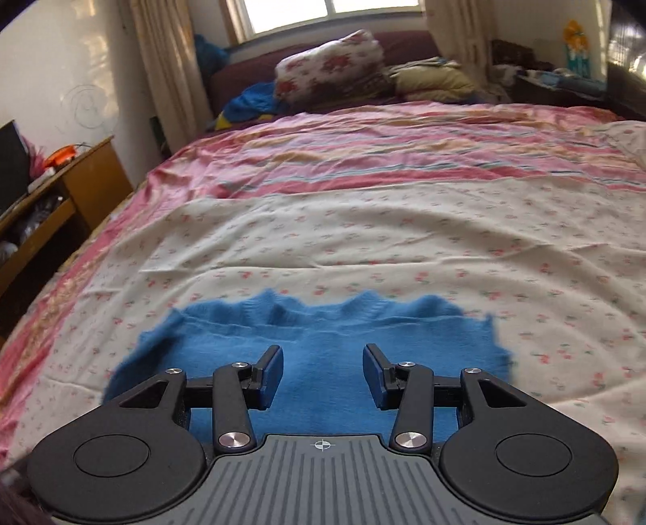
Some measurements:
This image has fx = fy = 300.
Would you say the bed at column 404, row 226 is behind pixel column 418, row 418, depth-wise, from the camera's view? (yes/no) yes
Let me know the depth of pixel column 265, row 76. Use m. Somewhere near 1.633 meters.
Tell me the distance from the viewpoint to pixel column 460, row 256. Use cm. I'd say 32.7 centimeters.
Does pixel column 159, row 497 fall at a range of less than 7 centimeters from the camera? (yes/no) yes
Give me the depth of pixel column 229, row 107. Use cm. Depth: 160.2 centimeters.
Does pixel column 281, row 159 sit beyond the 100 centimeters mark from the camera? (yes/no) no
